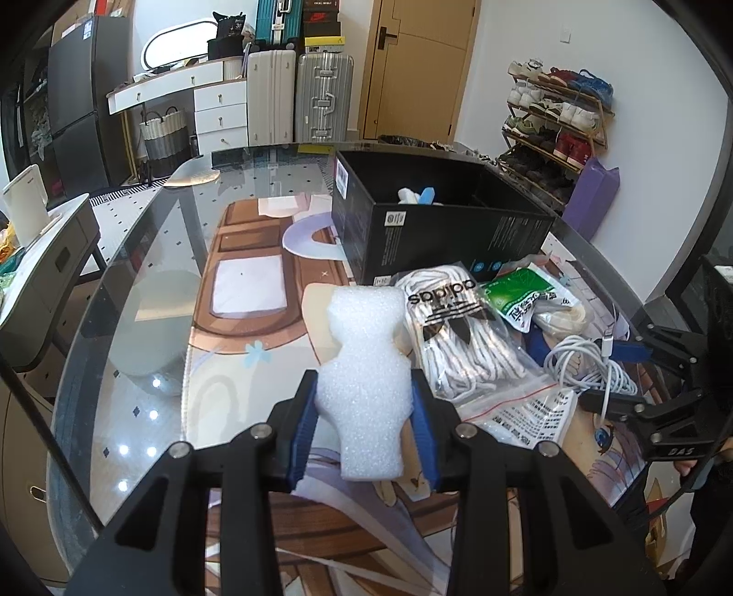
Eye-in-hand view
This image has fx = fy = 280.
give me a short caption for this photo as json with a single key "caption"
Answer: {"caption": "a gripper holding a white foam piece above a cluttered glass table"}
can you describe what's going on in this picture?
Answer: a gripper with blue-tipped fingers is holding a white foam piece over a glass table covered with a colorful printed mat. an open black box, bagged white cord and a few packets sit on the table, and a second gripper is visible on the right. in the background there are suitcases, a shoe rack, a white desk and a wooden door.
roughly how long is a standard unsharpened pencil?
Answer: a standard unsharpened pencil is about 19 centimeters long, or around 7.5 inches.
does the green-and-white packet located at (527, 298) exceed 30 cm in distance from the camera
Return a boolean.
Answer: False
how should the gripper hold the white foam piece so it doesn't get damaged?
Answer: gently, with a light squeeze
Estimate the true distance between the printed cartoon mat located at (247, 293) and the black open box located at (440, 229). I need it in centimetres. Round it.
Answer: Approximately 15 cm
